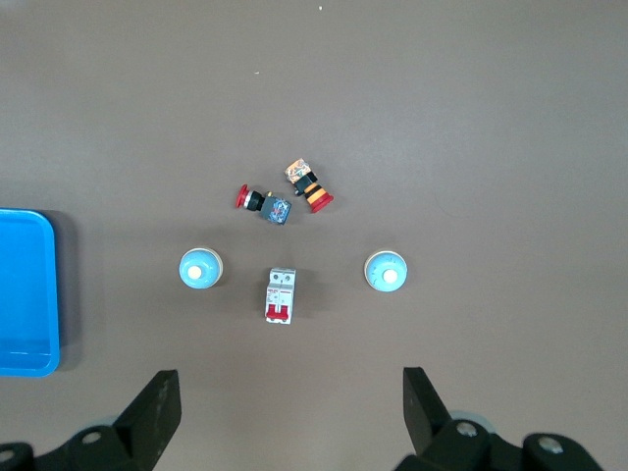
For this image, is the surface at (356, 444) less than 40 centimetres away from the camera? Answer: no
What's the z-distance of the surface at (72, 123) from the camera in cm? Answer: 56.7
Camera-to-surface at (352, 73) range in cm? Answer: 55.1
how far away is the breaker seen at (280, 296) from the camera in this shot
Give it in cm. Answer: 53.4
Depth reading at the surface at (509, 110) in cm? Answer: 55.5
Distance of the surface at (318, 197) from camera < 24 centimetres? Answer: no
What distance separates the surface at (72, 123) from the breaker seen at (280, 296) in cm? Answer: 40.9
